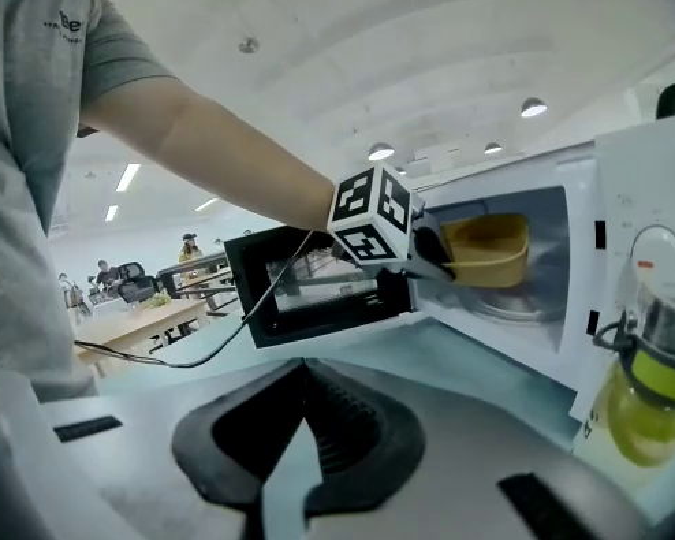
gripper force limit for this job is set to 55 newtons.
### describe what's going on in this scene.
someone in a grey t-shirt is reaching toward an open white microwave with a device covered in black and white markers, and a yellow container is at the microwave's opening. a dark gripper fills the bottom of the view, and a clear bottle with yellow-green contents is on the right. behind them is a bright room with tables and a few people.

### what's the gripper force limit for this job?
the gripper force limit is 55 newtons.

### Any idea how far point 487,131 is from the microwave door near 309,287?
6999 millimeters

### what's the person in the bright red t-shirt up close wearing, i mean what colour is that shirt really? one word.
grey

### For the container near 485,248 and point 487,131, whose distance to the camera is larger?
point 487,131

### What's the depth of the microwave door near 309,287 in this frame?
414 millimeters

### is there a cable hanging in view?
yes, a thin dark one

